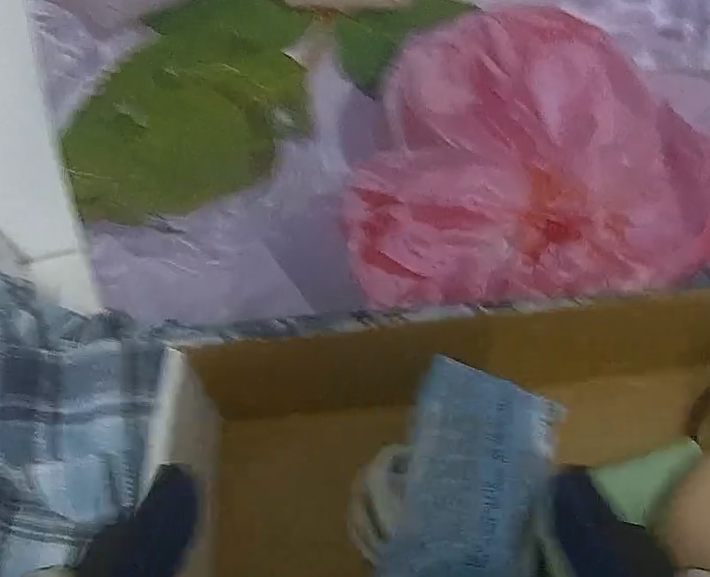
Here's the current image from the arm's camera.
Guess how far the spot at (646, 375) is from the lens. Give it in centimeters. Digits only.
Answer:
18.5
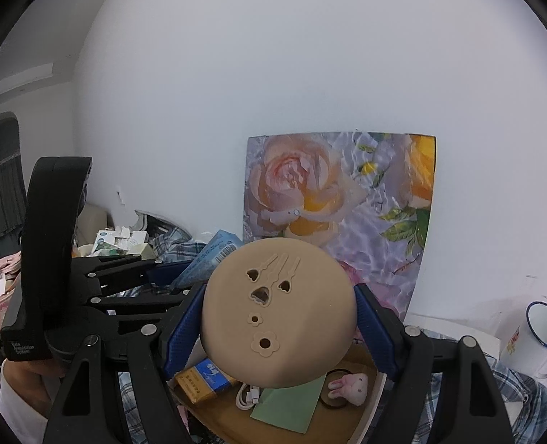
Guess how far the spot at (266, 339) is from the lens. Give it in centimeters. Digits only.
Answer:
8.9
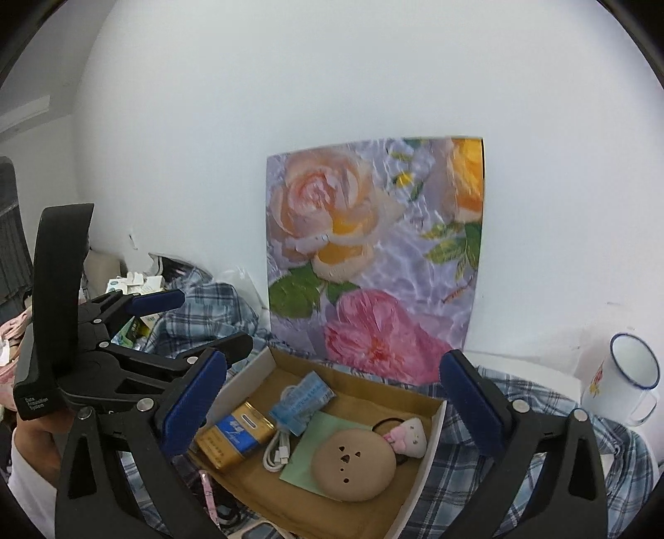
Guess how far the spot at (311, 100) is from the lens. Give it in centimeters. Digits only.
Answer:
29.0
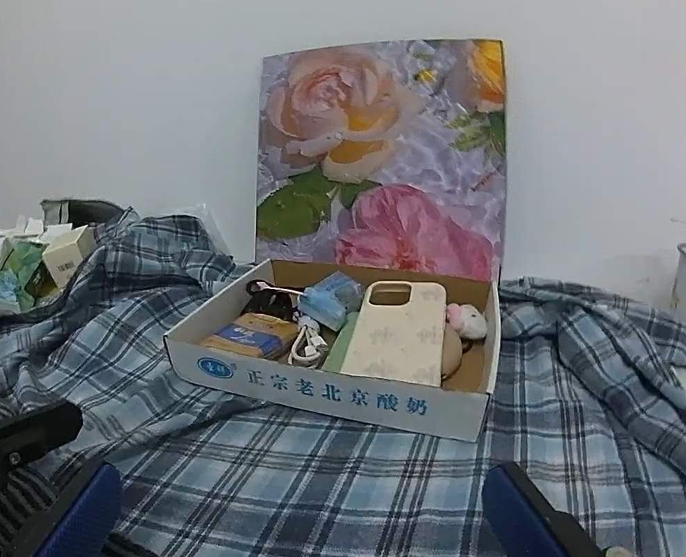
Guess how far the spot at (232, 160) is from the lens. Give it in centimeters. Digits only.
Answer:
58.6
